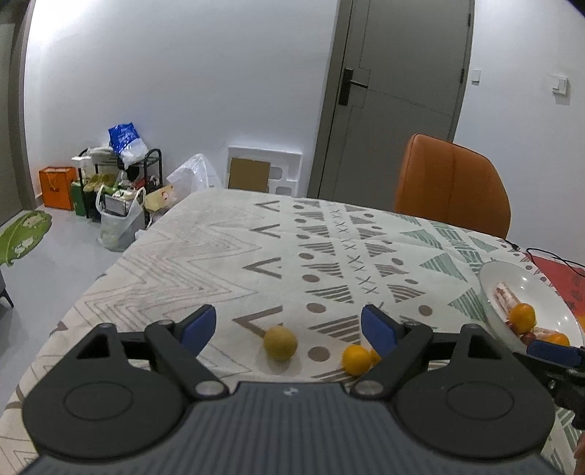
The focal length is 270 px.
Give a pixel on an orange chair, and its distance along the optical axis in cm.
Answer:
[452, 183], 71.5 cm

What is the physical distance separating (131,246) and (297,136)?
55.48 inches

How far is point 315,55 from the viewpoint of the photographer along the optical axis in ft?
4.170

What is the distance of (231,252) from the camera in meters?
0.314

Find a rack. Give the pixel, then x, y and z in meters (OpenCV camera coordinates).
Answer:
(157, 166), at (-0.877, -0.516, 1.589)

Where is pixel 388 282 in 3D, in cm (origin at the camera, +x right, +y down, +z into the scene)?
(11.0, 4.4, 29.3)

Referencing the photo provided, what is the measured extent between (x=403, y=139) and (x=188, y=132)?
4.377 ft

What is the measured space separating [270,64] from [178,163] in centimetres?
84.6

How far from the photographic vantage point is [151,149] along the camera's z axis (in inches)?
56.98

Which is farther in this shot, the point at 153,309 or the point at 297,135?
the point at 297,135

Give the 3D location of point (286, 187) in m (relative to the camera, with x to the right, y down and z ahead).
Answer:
(-0.023, -0.347, 1.654)

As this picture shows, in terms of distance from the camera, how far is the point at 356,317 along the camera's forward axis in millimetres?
241

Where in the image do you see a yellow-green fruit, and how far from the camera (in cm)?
(280, 343), 19.5 cm

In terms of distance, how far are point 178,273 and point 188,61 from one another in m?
1.598

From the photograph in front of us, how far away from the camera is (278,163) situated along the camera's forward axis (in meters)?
1.588

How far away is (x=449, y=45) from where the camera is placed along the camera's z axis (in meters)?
1.137

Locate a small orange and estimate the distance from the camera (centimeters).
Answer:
(356,359), 19.1 centimeters

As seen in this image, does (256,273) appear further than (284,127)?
No

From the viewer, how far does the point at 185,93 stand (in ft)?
4.545

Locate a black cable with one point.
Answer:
(552, 256)

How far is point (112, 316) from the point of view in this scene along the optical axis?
0.650 feet
